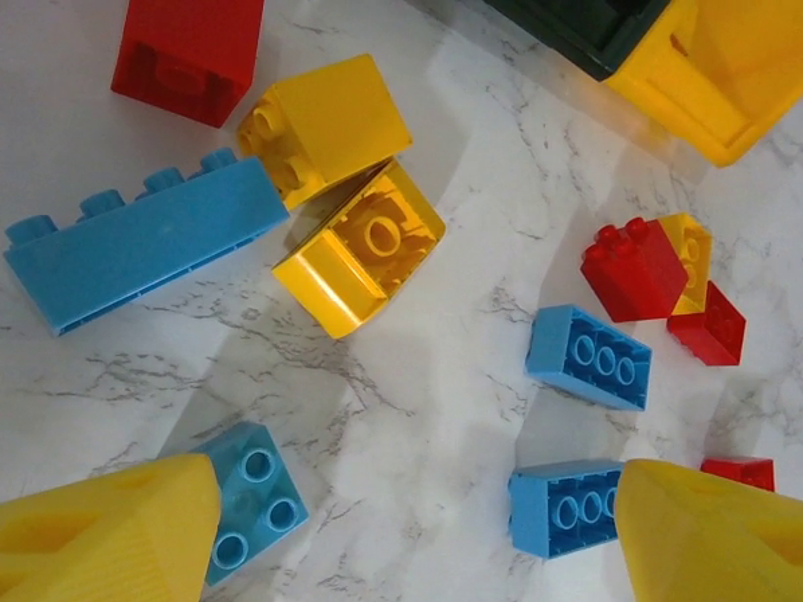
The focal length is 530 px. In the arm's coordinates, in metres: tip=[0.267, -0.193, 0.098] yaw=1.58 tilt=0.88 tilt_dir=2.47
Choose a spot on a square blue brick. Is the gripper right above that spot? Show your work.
Square blue brick: at (253, 497)
Going straight down, the gripper lands at: (275, 448)
Offset right in the picture ≈ -0.006 m
Offset up in the picture ≈ -0.013 m
Picture right, in the arm's axes = (cos(yaw), sin(yaw)) = (cos(1.58), sin(1.58)) = (-0.009, 1.000)
Picture up, in the arm's axes = (-sin(yaw), cos(yaw)) = (-1.000, -0.009)
Move = offset right × picture right + offset up × picture up = -0.006 × (-0.009, 1.000) + (-0.013) × (-1.000, -0.009) = (0.013, -0.006) m
Goal = tip + move = (0.267, -0.193) + (0.013, -0.006) = (0.280, -0.199) m
Distance to move = √(0.013² + (-0.006)²) = 0.014 m
Lined up (within 0.02 m)? 0.014 < 0.02, so yes
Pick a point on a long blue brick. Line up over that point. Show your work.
Long blue brick: at (145, 242)
Going straight down, the gripper lands at: (275, 448)
Offset right in the picture ≈ -0.040 m
Offset up in the picture ≈ 0.051 m
Picture right, in the arm's axes = (cos(yaw), sin(yaw)) = (cos(1.58), sin(1.58)) = (-0.009, 1.000)
Picture up, in the arm's axes = (-sin(yaw), cos(yaw)) = (-1.000, -0.009)
Move = offset right × picture right + offset up × picture up = -0.040 × (-0.009, 1.000) + 0.051 × (-1.000, -0.009) = (-0.051, -0.040) m
Goal = tip + move = (0.267, -0.193) + (-0.051, -0.040) = (0.216, -0.233) m
Distance to move = √((-0.051)² + (-0.040)²) = 0.065 m
Already lined up (within 0.02 m)? 0.065 ≥ 0.02, so no
